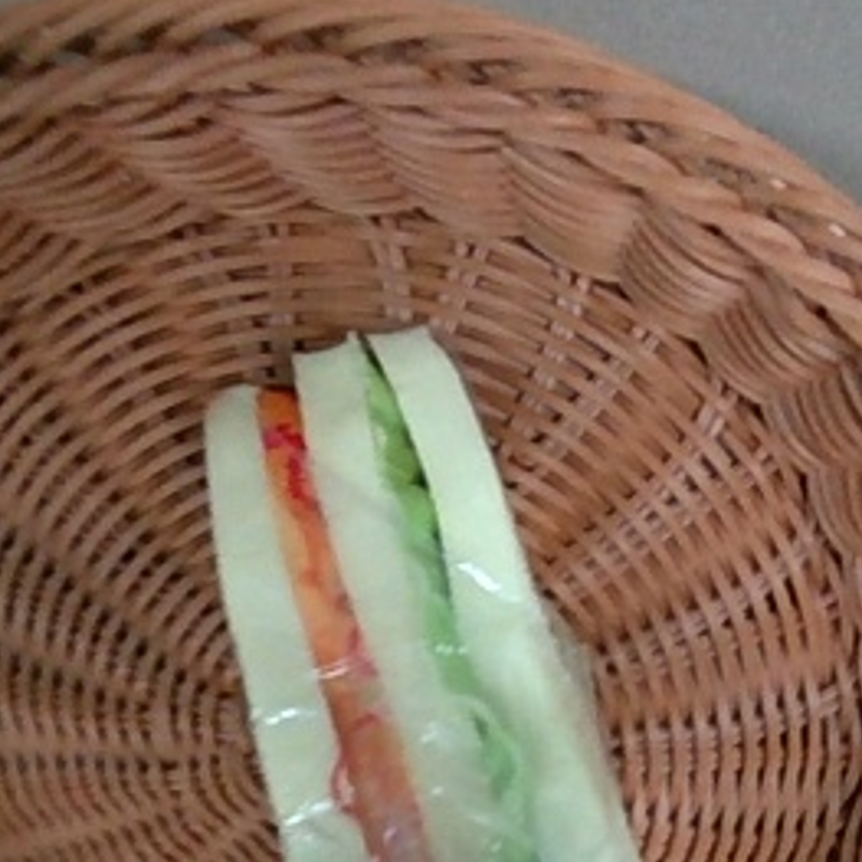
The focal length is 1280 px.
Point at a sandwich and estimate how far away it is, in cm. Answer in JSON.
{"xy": [460, 857], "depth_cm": 18.1}
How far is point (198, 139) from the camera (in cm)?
20.7
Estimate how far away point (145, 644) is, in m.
0.272
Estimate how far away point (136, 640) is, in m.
0.270
